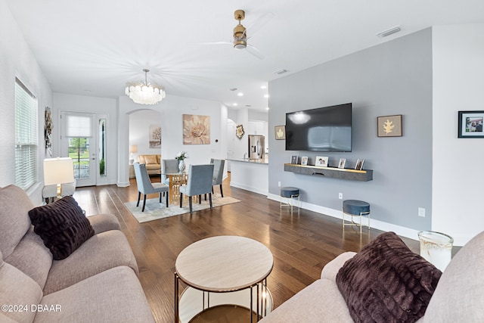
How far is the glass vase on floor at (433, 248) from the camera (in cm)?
127.7
